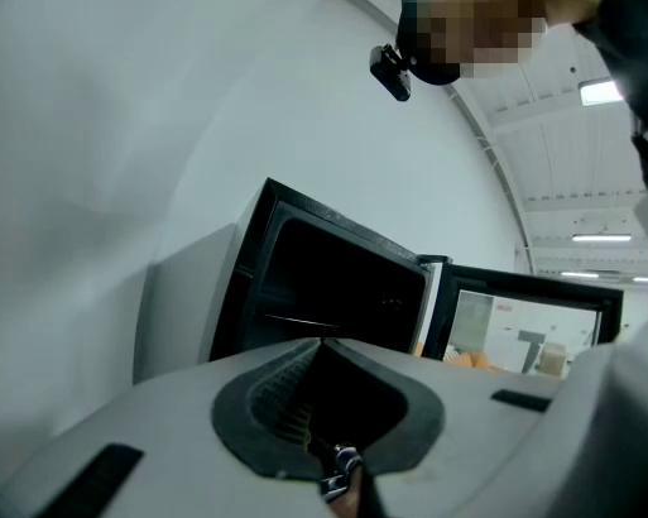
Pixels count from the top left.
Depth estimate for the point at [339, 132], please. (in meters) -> ~0.641 m
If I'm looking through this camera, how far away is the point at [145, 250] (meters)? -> ~0.358 m
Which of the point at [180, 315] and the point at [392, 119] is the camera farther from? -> the point at [392, 119]
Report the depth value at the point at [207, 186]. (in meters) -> ~0.435 m
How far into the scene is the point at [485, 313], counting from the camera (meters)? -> ~0.291 m
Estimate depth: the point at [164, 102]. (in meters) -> ~0.320 m
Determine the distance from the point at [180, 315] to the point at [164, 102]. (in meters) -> ~0.583 m
